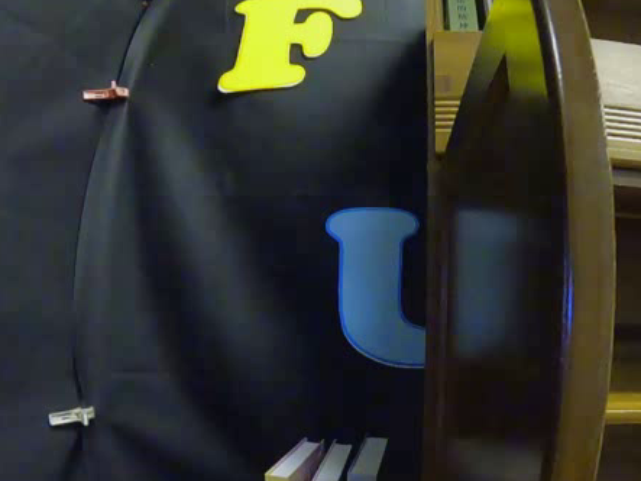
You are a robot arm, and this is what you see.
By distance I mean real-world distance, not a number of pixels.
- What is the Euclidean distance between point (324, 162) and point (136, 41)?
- 57.5 centimetres
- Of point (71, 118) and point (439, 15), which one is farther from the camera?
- point (71, 118)
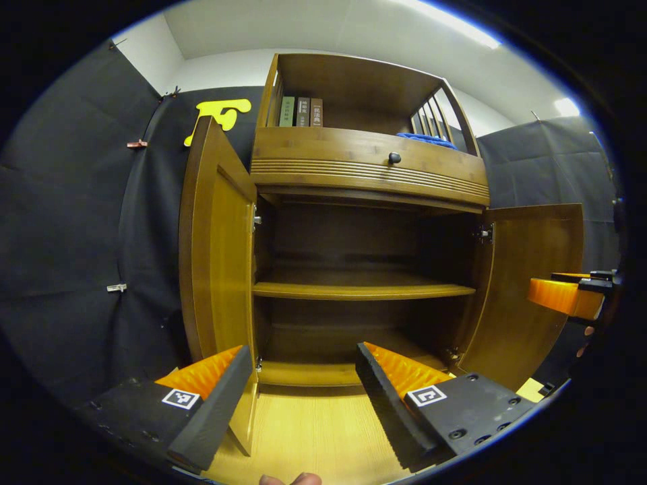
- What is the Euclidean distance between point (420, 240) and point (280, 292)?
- 62.5 centimetres
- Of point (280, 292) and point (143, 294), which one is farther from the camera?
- point (143, 294)
